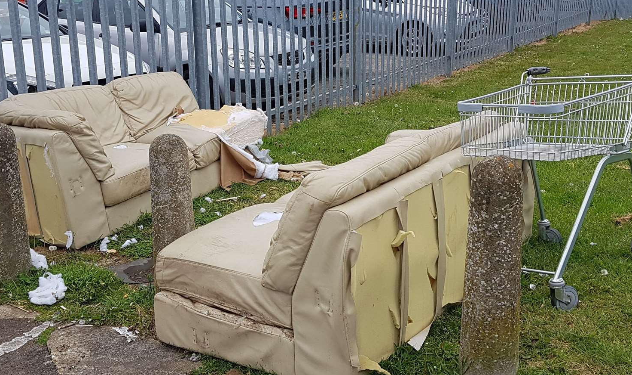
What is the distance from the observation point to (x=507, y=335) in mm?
3135

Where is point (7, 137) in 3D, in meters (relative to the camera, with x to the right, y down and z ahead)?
(-1.94, -0.32, 4.43)

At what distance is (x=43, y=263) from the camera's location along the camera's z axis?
15.6 feet

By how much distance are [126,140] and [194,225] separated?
6.60 feet

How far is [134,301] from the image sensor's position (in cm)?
428

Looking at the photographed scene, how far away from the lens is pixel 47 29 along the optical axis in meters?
7.85

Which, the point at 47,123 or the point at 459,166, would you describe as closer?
the point at 459,166

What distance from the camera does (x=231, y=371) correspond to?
11.5 feet

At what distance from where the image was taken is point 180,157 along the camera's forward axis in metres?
4.34

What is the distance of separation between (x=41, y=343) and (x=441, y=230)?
7.39 ft

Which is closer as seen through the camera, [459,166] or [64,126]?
[459,166]

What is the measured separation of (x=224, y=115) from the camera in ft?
23.3

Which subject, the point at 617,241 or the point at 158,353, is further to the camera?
the point at 617,241

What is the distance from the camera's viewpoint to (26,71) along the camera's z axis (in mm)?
6606

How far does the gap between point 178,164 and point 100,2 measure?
115 inches

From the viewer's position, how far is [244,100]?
8.58 metres

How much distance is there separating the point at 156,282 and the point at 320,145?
446cm

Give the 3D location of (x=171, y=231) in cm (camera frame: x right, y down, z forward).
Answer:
(-89, 27, 435)

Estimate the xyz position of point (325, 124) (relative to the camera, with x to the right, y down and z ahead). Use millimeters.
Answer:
(124, -800, 9065)

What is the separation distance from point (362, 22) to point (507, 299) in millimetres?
7827

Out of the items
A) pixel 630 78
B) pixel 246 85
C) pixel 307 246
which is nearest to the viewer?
pixel 307 246

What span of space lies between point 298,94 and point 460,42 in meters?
4.54

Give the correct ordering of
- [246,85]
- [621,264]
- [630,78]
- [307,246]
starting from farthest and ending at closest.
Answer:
[630,78] > [246,85] > [621,264] > [307,246]
